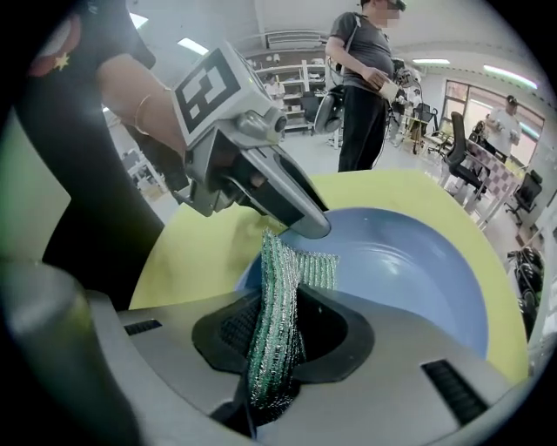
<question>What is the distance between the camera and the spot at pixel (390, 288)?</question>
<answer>11.5 centimetres</answer>
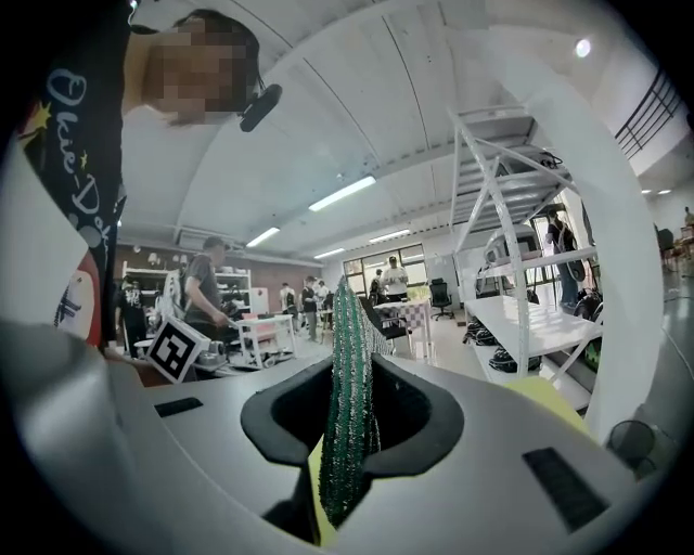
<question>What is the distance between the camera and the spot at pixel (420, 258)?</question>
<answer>515.4 centimetres</answer>
